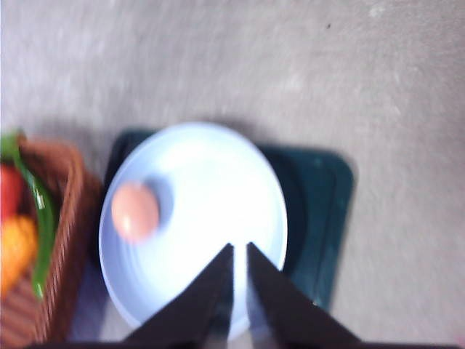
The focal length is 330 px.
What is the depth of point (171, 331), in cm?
6.8
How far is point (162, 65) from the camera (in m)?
0.371
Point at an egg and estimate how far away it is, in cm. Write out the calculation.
Position in the image: (134, 205)
Edge pixels: (135, 182), (135, 242)
Span in the image = 242 - 182 = 60 px
Actual span ~ 5.5 cm
Depth = focal length * actual span / span in the image = 330 * 5.5 / 60 = 30.2 cm
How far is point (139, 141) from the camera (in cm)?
36.4
